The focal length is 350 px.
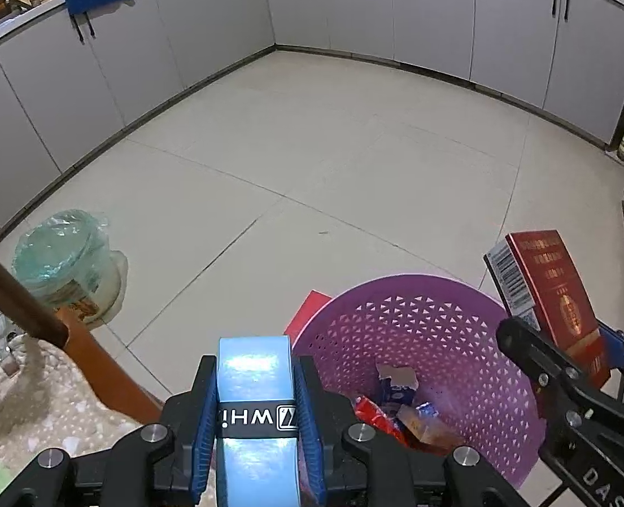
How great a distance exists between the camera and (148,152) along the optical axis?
1227 millimetres

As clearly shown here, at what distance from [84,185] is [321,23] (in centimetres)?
147.6

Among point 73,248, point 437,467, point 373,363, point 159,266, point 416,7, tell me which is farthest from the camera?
point 416,7

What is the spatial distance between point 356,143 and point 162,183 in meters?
0.677

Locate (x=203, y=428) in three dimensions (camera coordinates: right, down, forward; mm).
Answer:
(-26, 43, 74)

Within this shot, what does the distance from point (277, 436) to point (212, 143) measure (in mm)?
1274

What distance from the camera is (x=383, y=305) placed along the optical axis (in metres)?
0.309

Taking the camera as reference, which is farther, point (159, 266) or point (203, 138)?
point (203, 138)

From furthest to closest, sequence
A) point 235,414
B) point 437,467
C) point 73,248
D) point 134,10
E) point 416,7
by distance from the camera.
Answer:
1. point 416,7
2. point 134,10
3. point 73,248
4. point 235,414
5. point 437,467

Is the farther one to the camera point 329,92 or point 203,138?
point 329,92

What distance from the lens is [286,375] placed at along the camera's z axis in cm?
10.2

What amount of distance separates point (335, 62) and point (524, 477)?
1952 mm

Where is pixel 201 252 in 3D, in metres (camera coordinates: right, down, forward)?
(-0.286, -0.004, 0.863)

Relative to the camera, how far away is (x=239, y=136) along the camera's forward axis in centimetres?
123.5

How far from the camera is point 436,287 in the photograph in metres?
0.288

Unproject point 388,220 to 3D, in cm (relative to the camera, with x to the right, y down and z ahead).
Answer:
(20.6, -8.9, 90.5)

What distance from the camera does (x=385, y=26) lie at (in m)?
1.444

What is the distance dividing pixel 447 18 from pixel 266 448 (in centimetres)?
174.2

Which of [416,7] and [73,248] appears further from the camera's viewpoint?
[416,7]

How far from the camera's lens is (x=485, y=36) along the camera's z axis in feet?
3.913

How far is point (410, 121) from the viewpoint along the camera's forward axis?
1241mm

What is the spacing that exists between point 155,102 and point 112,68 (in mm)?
295

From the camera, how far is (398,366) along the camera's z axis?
1.246 ft
